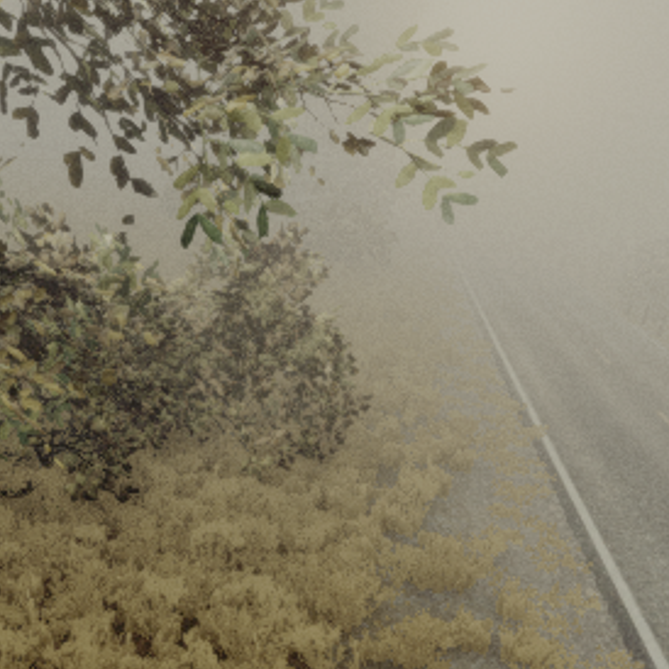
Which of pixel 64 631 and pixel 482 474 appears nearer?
pixel 64 631

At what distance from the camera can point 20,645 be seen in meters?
6.76

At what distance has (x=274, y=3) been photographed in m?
4.28

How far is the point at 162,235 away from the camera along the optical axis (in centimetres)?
3367

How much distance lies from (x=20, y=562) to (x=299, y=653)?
3413 mm

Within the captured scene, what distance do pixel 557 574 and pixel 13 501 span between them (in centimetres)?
766

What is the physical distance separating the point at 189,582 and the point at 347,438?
6223mm

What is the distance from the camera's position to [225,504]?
1091 centimetres

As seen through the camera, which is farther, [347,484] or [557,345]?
[557,345]

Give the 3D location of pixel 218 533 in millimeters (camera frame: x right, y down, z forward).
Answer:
(-1472, 2539, 9516)

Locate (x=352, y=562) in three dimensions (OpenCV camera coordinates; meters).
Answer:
(0.24, 3.01, 9.85)

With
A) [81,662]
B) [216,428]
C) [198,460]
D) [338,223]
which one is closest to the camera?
[81,662]

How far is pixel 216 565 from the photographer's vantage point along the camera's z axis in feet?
31.4

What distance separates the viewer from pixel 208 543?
9515 millimetres

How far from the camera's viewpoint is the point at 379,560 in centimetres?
966

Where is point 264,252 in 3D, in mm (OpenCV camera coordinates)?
(-1092, -1123, 12510)

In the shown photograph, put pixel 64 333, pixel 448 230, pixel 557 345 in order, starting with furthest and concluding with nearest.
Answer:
pixel 448 230, pixel 557 345, pixel 64 333

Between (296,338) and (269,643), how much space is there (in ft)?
19.1

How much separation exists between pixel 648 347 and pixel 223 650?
2646 centimetres

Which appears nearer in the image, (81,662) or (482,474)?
(81,662)
